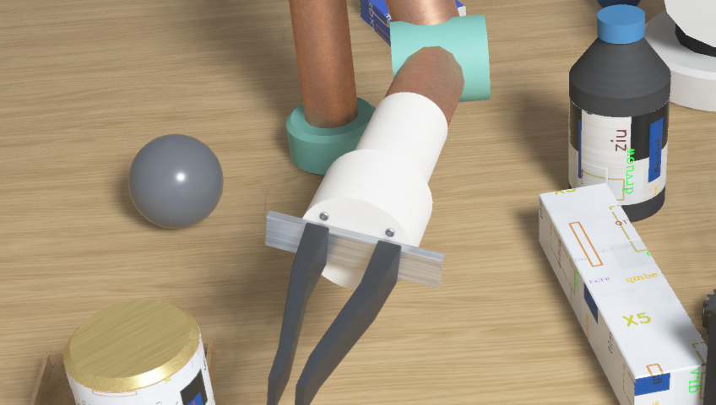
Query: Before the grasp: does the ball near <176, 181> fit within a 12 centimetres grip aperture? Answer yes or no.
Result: Yes.
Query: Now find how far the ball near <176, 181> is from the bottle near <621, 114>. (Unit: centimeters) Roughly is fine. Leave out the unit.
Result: 30
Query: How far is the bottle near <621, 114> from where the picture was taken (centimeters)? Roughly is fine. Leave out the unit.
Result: 80
